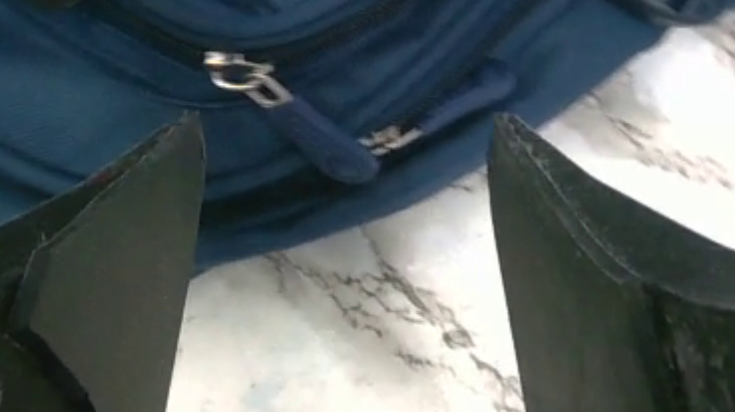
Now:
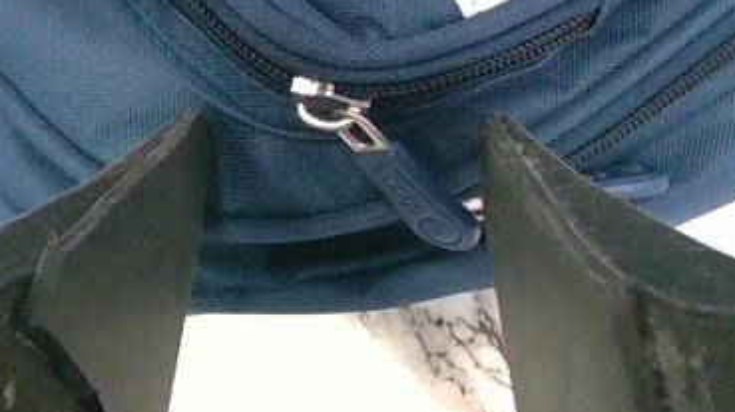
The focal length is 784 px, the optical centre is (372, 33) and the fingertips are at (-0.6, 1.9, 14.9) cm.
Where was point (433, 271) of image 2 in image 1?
[339, 205]
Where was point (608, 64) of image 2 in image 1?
[452, 9]
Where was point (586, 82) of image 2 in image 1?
[439, 25]
